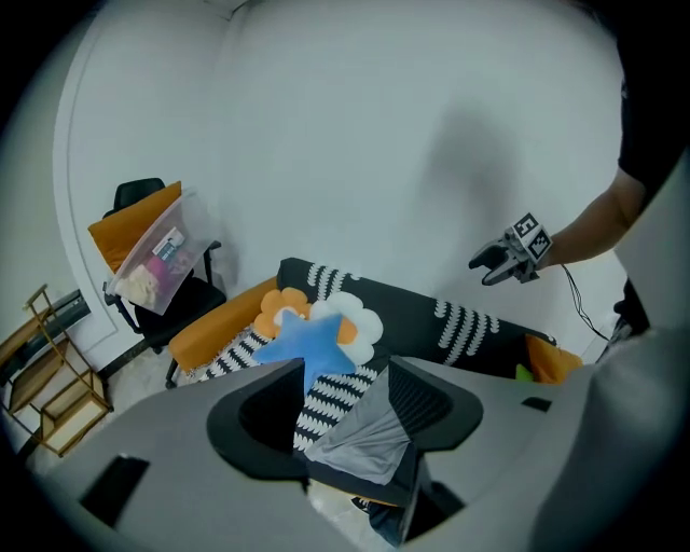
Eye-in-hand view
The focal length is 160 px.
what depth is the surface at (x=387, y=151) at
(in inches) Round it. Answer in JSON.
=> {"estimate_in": 20}
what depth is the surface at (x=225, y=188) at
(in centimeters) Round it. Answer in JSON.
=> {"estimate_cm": 86}
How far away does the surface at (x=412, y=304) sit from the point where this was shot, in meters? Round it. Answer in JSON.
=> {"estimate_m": 0.62}
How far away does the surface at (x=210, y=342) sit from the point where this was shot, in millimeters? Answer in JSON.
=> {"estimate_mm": 476}
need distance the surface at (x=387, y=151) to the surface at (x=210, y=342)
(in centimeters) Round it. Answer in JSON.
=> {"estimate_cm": 97}
